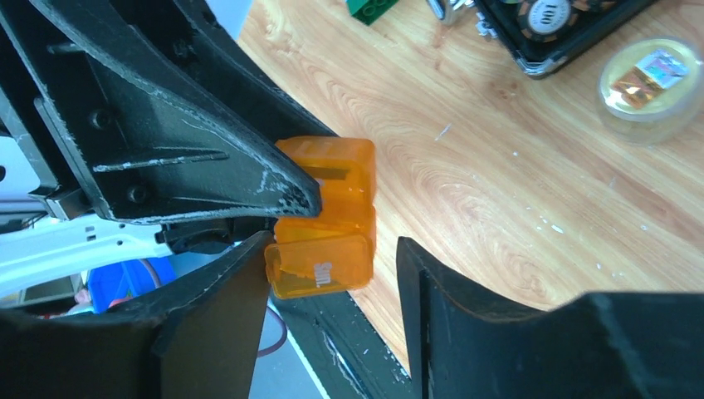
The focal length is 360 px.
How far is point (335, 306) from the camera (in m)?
0.43
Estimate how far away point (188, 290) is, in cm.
8.6
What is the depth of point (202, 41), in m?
0.13
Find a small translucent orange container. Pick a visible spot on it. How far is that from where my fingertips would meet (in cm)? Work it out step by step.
Where the fingertips would meet: at (334, 240), depth ~ 14.9 cm
Small translucent orange container: at (319, 258), depth ~ 13.3 cm
Ahead = object depth - fingertip depth = 13.3 - 14.9 = -1.6 cm
Right of the fingertips ~ -0.5 cm
Down from the fingertips ~ 0.5 cm
Total distance = sqrt(ahead**2 + right**2 + down**2) = sqrt((-1.6)**2 + (-0.5)**2 + 0.5**2) = 1.7 cm
